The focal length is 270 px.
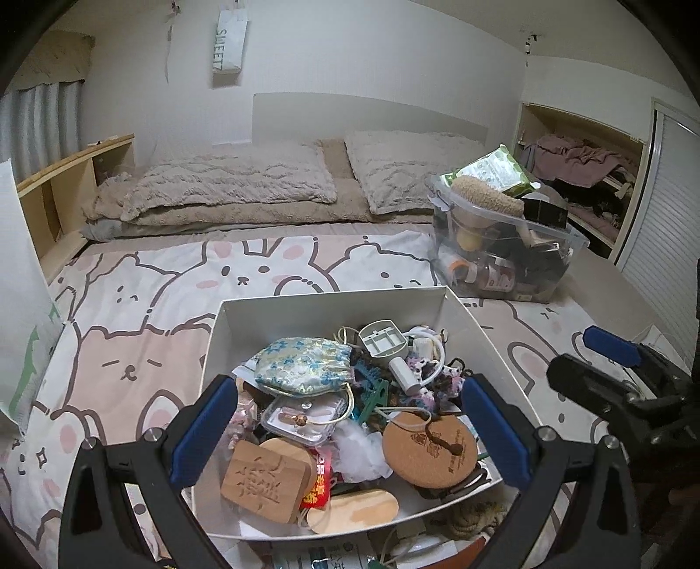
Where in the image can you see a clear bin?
(503,258)

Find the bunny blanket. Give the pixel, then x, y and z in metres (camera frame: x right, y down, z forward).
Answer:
(263, 272), at (-0.175, -0.058, 0.540)

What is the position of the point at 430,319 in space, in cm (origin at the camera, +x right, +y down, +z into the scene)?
(12.6, 2.9, 39.4)

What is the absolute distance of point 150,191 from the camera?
570 mm

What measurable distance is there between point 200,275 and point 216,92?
2.782 ft

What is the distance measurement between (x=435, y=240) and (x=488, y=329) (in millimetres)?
260

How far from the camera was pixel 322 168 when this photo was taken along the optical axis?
82.3 cm

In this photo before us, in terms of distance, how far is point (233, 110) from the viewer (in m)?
0.83

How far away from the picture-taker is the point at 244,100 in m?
0.81

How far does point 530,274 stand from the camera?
50.8 centimetres

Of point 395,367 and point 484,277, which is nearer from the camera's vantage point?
point 395,367

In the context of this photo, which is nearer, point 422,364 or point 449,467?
point 449,467

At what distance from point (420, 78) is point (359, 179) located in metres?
0.66

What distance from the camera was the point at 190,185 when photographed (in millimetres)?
621

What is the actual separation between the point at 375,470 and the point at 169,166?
2.970 feet

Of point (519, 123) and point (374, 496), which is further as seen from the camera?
point (519, 123)

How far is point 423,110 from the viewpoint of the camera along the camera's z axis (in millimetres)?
985

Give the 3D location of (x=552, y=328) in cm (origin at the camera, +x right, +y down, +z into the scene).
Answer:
(46.5, 6.3, 47.5)

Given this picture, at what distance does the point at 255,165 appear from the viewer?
29.08 inches
